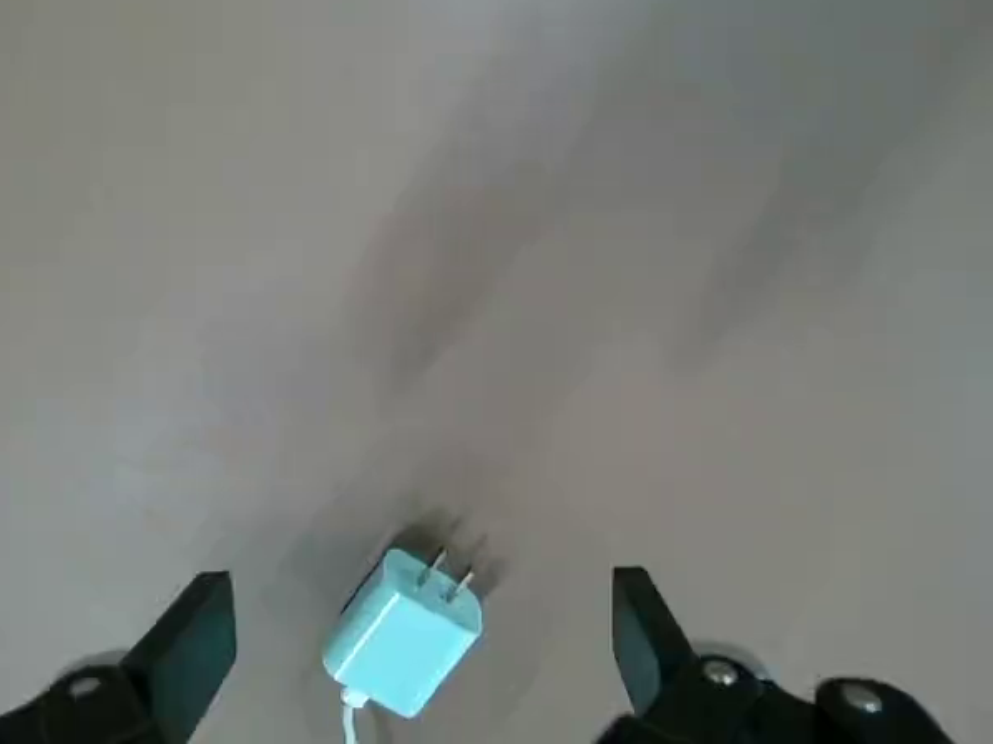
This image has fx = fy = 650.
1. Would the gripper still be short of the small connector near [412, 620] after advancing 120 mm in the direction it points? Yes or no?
no
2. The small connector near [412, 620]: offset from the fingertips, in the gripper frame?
left 9 mm, down 47 mm, forward 62 mm
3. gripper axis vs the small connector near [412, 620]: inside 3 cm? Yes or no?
no
